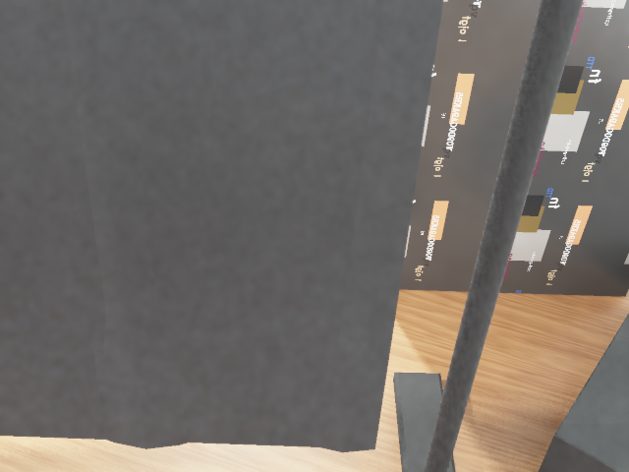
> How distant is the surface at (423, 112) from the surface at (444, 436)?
Approx. 20.3 centimeters.
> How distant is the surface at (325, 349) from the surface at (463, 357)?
Approx. 6.7 centimeters.
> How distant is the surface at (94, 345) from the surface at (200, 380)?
Approx. 4.9 centimeters.
